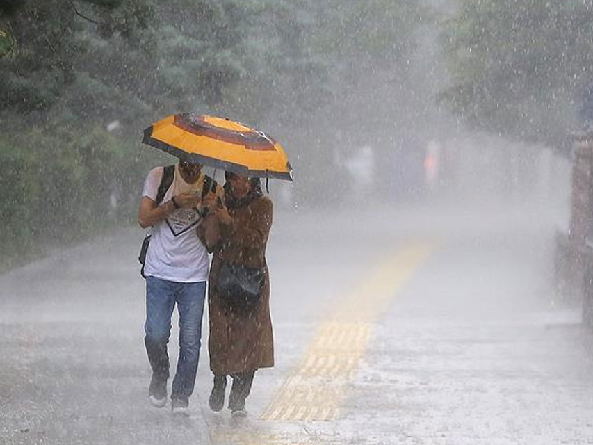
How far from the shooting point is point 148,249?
63.5ft

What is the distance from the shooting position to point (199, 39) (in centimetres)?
5128

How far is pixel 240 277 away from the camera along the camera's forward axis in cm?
1889

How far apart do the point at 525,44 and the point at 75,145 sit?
327 inches

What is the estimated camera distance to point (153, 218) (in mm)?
18863

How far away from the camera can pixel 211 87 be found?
52.4 metres

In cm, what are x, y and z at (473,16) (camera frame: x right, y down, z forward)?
(316, -369, 5918)

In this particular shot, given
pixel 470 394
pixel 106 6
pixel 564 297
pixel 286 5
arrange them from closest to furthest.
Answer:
1. pixel 106 6
2. pixel 470 394
3. pixel 564 297
4. pixel 286 5

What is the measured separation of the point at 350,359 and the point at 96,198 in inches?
1242

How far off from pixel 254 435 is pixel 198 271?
1.21 m

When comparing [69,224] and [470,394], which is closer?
[470,394]

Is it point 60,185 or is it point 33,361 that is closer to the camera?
point 33,361

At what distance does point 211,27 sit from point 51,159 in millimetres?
3990

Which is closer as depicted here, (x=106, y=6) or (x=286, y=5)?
(x=106, y=6)

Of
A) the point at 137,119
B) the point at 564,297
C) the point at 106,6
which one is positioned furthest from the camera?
the point at 137,119

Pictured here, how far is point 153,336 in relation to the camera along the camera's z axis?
1933 centimetres

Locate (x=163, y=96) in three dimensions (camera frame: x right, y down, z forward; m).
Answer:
(-2.01, -1.89, 49.80)

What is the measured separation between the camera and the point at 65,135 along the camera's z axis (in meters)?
50.9

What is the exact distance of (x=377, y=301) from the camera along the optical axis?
3770cm

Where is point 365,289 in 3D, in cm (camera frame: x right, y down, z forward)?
(85, 83, 4101)

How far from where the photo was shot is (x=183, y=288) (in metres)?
19.2

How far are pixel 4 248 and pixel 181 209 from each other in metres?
22.1

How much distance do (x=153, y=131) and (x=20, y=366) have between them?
5.66 metres
